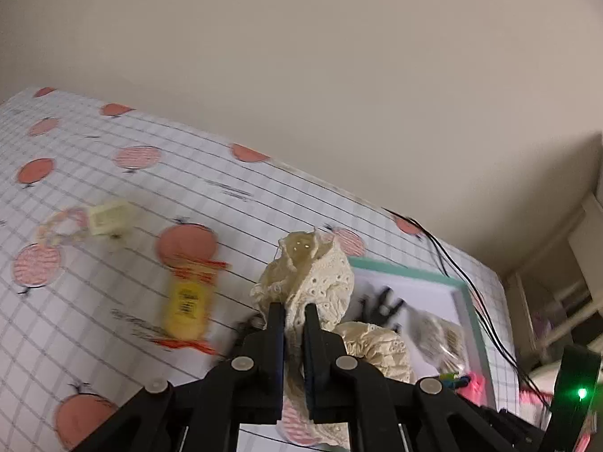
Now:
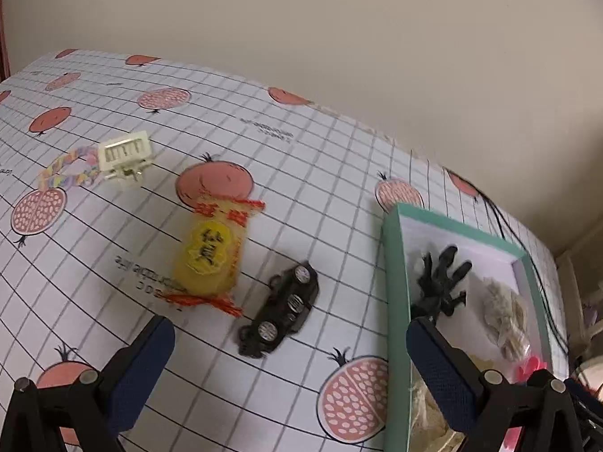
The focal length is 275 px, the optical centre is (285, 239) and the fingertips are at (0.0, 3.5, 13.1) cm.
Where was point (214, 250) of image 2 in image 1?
[190, 305]
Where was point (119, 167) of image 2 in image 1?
[107, 232]
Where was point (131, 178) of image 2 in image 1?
[117, 240]
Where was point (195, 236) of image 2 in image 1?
[175, 294]
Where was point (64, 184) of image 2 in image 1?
[60, 243]
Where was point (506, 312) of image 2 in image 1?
[436, 338]
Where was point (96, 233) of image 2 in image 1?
[92, 288]
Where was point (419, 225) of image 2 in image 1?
[359, 272]
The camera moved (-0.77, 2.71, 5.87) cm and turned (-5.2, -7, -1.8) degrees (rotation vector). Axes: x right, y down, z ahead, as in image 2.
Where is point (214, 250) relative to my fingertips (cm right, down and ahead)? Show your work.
In image 1: (190, 305)
Lens distortion: too large to triangulate
Estimated depth ≈ 17.5 cm
Right of the camera = (x - centre x) × depth / focal length = (214 - 285) × 17.5 / 275 = -4.5 cm
Down from the camera = (y - centre y) × depth / focal length = (250 - 239) × 17.5 / 275 = 0.7 cm
Offset = (right, down, depth) - fingertips = (-4.5, 0.7, 17.5) - (0.0, 3.5, 13.1) = (-4.5, -2.8, 4.4) cm
Would closing now pinch that exact spot? no
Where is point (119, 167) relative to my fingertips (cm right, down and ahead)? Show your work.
In image 1: (107, 232)
Lens distortion: too large to triangulate
Estimated depth ≈ 20.3 cm
Right of the camera ≈ -14.4 cm
Down from the camera ≈ -6.3 cm
Offset = (right, down, depth) - fingertips = (-14.4, -6.3, 20.3) - (0.0, 3.5, 13.1) = (-14.4, -9.8, 7.2) cm
Would closing now pinch that exact spot? no
